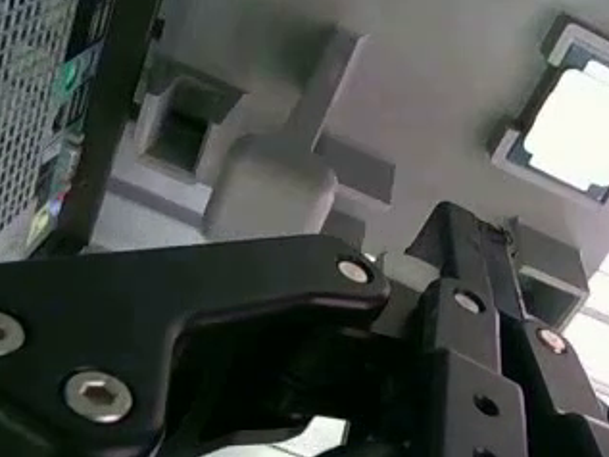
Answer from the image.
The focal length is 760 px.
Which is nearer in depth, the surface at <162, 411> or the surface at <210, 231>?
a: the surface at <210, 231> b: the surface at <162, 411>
b: the surface at <162, 411>
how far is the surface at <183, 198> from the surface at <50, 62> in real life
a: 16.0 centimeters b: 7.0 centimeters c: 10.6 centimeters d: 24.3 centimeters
c: 10.6 centimeters
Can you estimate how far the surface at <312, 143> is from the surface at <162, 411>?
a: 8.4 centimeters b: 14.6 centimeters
b: 14.6 centimeters
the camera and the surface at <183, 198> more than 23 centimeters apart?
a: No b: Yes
b: Yes
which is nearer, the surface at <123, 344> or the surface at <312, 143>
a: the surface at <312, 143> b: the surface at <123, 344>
b: the surface at <123, 344>
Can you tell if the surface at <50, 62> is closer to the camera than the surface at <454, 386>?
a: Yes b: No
b: No
